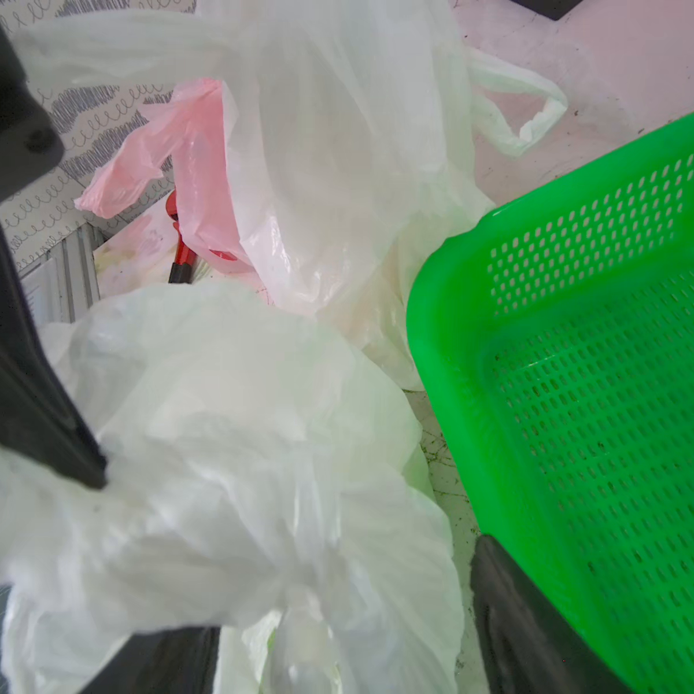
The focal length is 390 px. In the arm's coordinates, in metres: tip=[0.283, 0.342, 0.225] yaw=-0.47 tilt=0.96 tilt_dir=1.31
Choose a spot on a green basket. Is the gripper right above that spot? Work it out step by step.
Green basket: pixel (656, 326)
Spot straight below the gripper: (430, 553)
Offset right in the image ≈ 0.171 m
Offset up in the image ≈ 0.135 m
Image right, in the arm's axes = (cos(yaw), sin(yaw)) = (cos(-0.47), sin(-0.47)) = (0.892, -0.453)
Image up, in the arm's axes = (-sin(yaw), cos(yaw)) = (0.453, 0.892)
Move = offset right × image right + offset up × image up = 0.171 × (0.892, -0.453) + 0.135 × (0.453, 0.892) = (0.214, 0.043) m
New position = tip + move = (0.283, 0.342) + (0.214, 0.043) = (0.497, 0.385) m
Length of the move = √(0.214² + 0.043²) = 0.218 m
Lined up (within 0.02 m)? 0.218 ≥ 0.02, so no
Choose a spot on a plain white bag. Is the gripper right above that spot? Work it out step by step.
Plain white bag: pixel (358, 107)
Spot straight below the gripper: (430, 553)
Offset right in the image ≈ 0.002 m
Offset up in the image ≈ 0.173 m
Image right, in the arm's axes = (cos(yaw), sin(yaw)) = (cos(-0.47), sin(-0.47)) = (0.892, -0.453)
Image up, in the arm's axes = (-sin(yaw), cos(yaw)) = (0.453, 0.892)
Move = offset right × image right + offset up × image up = 0.002 × (0.892, -0.453) + 0.173 × (0.453, 0.892) = (0.080, 0.153) m
New position = tip + move = (0.283, 0.342) + (0.080, 0.153) = (0.363, 0.495) m
Length of the move = √(0.080² + 0.153²) = 0.173 m
Lined up (within 0.02 m)? 0.173 ≥ 0.02, so no
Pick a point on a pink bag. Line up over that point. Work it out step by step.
Pink bag: pixel (181, 131)
Spot straight below the gripper: (430, 553)
Offset right in the image ≈ -0.144 m
Offset up in the image ≈ 0.262 m
Image right, in the arm's axes = (cos(yaw), sin(yaw)) = (cos(-0.47), sin(-0.47)) = (0.892, -0.453)
Image up, in the arm's axes = (-sin(yaw), cos(yaw)) = (0.453, 0.892)
Move = offset right × image right + offset up × image up = -0.144 × (0.892, -0.453) + 0.262 × (0.453, 0.892) = (-0.010, 0.299) m
New position = tip + move = (0.283, 0.342) + (-0.010, 0.299) = (0.273, 0.641) m
Length of the move = √((-0.010)² + 0.299²) = 0.299 m
Lined up before the move (within 0.02 m)? 0.299 ≥ 0.02, so no
